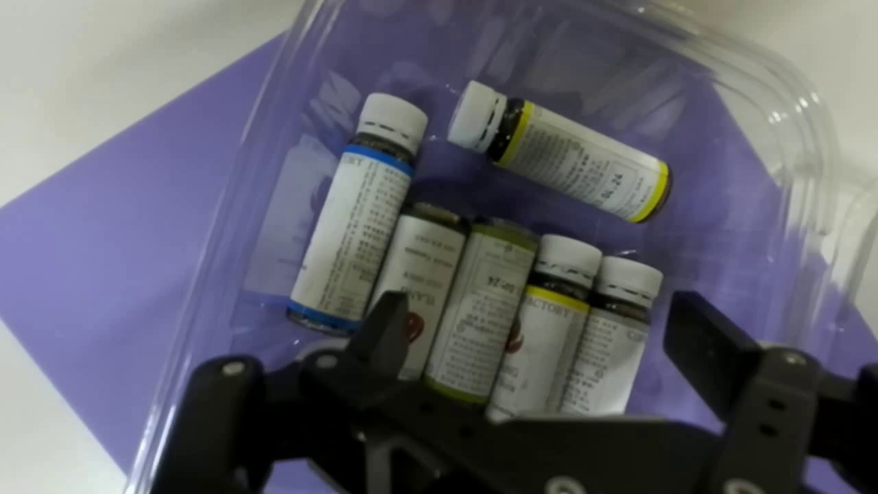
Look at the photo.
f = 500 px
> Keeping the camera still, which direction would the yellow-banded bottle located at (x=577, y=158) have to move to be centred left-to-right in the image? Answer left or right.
left
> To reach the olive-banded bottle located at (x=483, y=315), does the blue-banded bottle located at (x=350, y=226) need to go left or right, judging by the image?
right
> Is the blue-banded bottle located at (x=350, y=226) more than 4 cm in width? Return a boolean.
false
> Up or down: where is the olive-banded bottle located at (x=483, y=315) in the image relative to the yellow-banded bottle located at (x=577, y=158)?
down
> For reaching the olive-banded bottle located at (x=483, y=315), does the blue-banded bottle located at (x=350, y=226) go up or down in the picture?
down
